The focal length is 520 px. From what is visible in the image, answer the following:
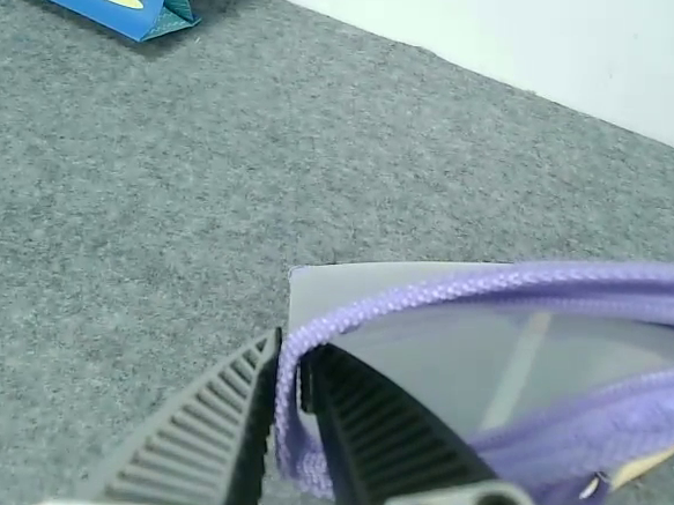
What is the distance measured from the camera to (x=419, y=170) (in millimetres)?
392

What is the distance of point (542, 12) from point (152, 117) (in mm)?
325

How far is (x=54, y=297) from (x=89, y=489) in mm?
232

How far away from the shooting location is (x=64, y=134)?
1.144 feet

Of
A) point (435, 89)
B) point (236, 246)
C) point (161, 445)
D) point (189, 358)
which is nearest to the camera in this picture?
point (161, 445)

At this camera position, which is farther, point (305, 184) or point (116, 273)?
point (305, 184)

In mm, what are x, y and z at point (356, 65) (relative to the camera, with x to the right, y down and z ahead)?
(17, -163, 459)

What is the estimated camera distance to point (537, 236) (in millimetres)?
372

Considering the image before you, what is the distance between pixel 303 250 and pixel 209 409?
0.751 ft

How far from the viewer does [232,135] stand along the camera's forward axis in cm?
37.8

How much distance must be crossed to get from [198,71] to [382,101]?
15.0 cm

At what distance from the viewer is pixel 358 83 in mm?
443

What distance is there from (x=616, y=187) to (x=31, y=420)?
16.75 inches

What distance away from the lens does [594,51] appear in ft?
1.454

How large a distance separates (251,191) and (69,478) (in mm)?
196

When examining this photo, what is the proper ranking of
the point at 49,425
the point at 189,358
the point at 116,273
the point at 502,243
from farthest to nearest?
the point at 502,243
the point at 116,273
the point at 189,358
the point at 49,425

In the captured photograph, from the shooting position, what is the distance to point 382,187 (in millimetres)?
374

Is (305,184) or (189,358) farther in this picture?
(305,184)

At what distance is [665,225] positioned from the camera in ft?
1.319

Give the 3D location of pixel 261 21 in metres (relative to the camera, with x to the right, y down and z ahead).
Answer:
(-0.068, -0.209, 0.474)

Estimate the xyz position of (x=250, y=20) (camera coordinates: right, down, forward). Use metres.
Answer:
(-0.078, -0.209, 0.472)

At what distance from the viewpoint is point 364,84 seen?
0.443 m

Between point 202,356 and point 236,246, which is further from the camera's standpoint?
point 236,246
